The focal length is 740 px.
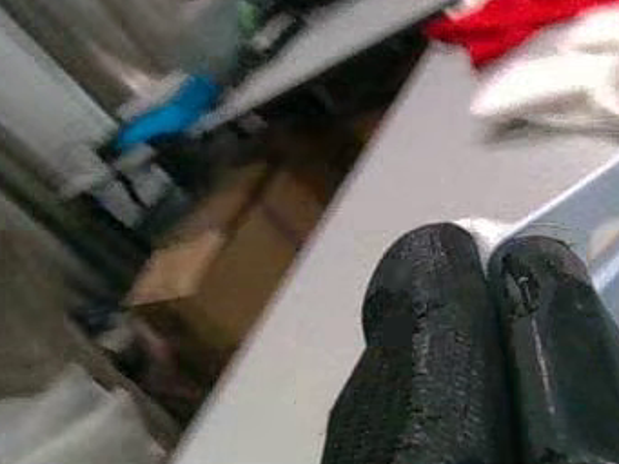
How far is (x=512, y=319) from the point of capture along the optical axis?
72 mm

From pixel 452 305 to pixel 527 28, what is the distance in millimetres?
794

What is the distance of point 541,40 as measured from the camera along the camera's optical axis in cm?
76.6

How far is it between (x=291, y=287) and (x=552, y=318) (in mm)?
728

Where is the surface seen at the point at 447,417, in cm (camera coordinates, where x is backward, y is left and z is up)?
(-6.1, -1.2, -1.6)

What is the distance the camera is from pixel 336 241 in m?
0.791

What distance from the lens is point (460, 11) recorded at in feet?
3.199

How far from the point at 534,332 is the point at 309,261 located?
2.412 feet

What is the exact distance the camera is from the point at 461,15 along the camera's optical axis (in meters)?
0.918

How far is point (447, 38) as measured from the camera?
0.936 m

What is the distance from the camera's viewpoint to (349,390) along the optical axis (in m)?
0.071

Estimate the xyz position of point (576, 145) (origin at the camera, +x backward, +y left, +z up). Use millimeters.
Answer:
(-589, -221, 71)

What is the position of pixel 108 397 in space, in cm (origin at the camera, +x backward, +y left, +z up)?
(-134.9, 34.2, -28.6)

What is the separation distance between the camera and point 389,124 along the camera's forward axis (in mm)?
913

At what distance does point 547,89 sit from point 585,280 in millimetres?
585

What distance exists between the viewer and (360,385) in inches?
2.75

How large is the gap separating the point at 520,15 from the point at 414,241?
800 mm
